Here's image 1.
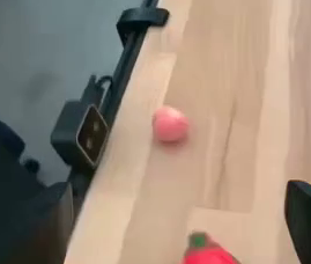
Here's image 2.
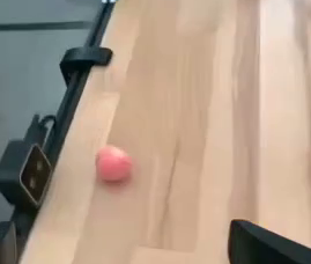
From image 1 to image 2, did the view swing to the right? Yes
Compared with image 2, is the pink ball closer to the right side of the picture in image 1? Yes
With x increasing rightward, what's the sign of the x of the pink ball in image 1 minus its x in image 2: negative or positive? Positive
